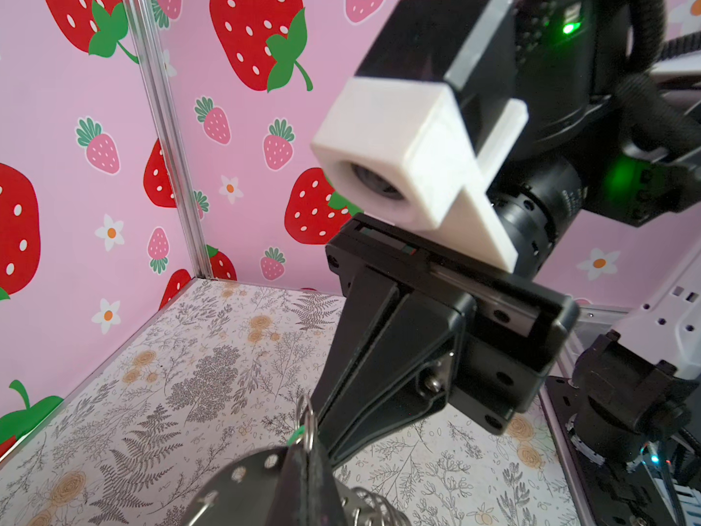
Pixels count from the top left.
Of the two, the spot at x=306, y=367 and the spot at x=492, y=315, the farther is the spot at x=306, y=367.
Seen from the camera, the spot at x=110, y=514 lies at a depth of 343mm.
Relative to the camera, the spot at x=59, y=216 sits at a depth of 474mm.
In this image, the depth of the spot at x=348, y=154 is roughly 86mm.
The distance from the camera to the spot at x=100, y=454 is 400mm.
From where the picture was taken, the spot at x=215, y=381 is about 513mm away.
